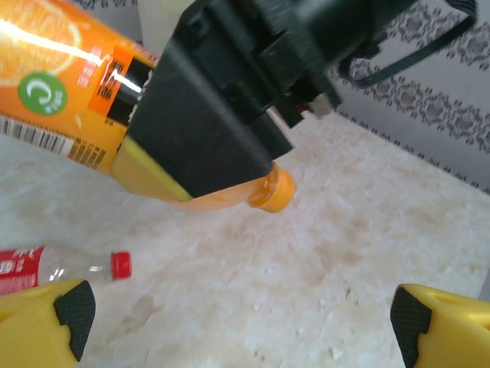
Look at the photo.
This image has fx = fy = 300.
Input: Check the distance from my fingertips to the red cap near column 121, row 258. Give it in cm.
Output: Around 26.9 cm, I'd say.
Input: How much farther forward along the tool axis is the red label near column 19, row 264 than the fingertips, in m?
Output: About 0.152 m, forward only.
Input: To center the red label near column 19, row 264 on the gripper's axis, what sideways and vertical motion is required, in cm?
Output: It's 21.2 cm to the left and 11.9 cm down.
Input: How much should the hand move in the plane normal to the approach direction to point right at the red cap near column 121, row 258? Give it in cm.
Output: To center the red cap near column 121, row 258 on the tool axis, the gripper moves 13.1 cm to the left and 14.1 cm down.
